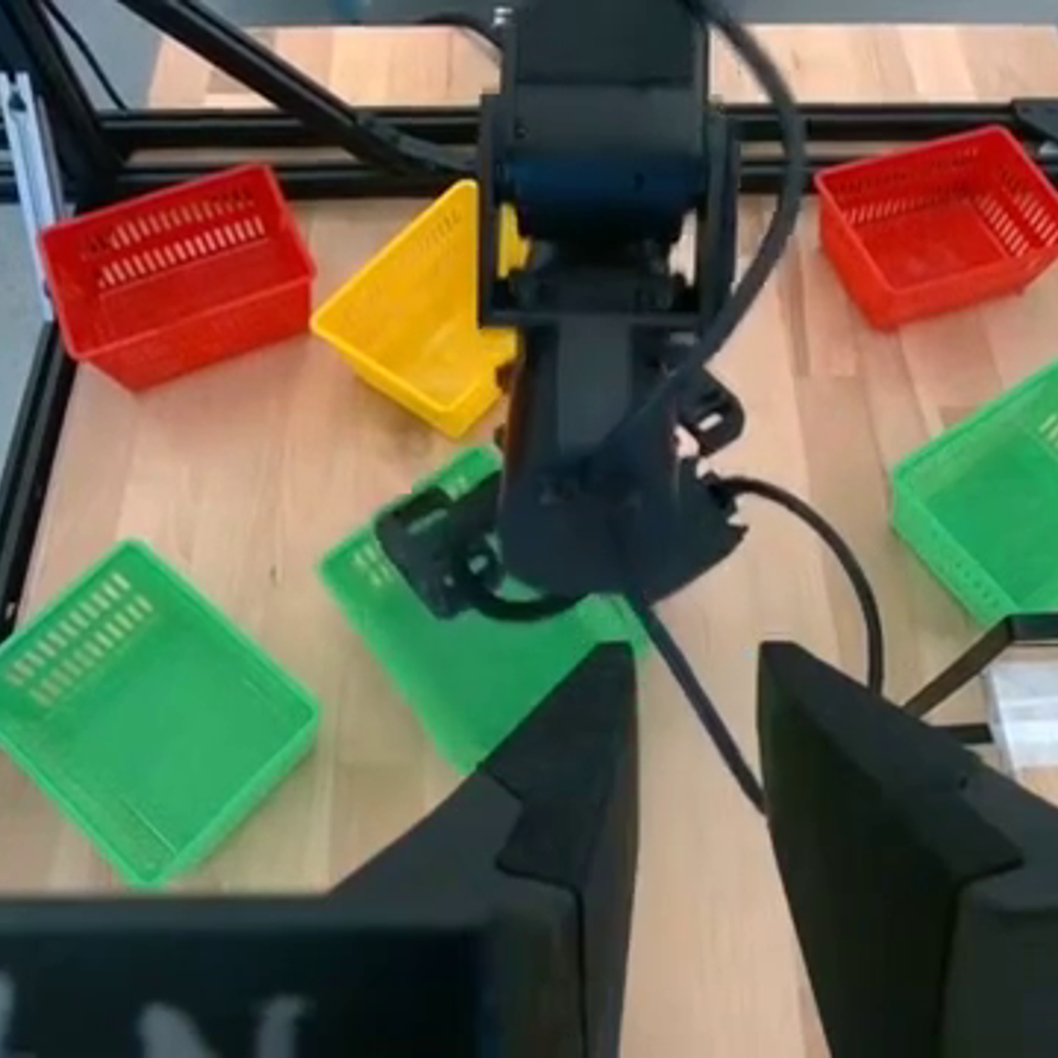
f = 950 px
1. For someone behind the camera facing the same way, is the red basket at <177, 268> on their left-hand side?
yes
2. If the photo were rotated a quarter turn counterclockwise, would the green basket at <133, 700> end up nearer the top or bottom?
bottom
